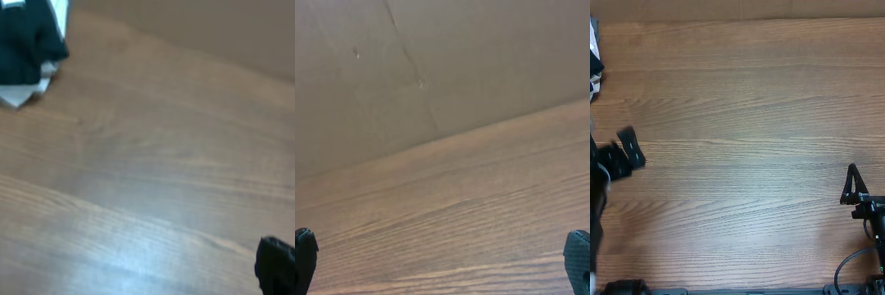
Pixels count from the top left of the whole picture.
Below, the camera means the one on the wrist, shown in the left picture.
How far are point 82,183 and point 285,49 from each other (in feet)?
1.508

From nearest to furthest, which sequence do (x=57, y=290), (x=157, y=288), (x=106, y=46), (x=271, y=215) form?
(x=57, y=290), (x=157, y=288), (x=271, y=215), (x=106, y=46)

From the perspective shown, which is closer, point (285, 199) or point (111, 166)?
point (111, 166)

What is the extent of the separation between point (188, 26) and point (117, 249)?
426 millimetres

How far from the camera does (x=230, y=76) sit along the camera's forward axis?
0.573 meters

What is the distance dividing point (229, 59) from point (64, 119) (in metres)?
0.372

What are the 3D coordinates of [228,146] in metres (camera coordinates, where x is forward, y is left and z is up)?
(0.482, -0.135, 0.001)

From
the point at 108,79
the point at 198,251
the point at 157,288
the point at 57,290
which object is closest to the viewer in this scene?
the point at 57,290

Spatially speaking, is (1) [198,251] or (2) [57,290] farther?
(1) [198,251]

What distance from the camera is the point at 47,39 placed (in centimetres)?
38.2

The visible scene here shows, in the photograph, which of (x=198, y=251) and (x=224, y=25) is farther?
(x=224, y=25)

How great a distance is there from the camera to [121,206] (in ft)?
1.241

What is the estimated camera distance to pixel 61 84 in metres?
0.450

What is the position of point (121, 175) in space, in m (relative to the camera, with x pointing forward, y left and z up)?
(0.401, 0.038, -0.041)

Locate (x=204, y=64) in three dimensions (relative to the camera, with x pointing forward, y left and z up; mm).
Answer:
(570, -114, 167)

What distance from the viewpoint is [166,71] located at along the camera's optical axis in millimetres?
530

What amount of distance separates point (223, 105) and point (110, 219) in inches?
11.91

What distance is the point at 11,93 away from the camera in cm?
38.1

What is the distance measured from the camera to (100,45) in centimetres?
51.8

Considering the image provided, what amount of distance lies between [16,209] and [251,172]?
360 millimetres

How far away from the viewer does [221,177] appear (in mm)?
447

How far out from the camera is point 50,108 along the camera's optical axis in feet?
1.387

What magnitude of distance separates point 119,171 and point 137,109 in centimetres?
11.9
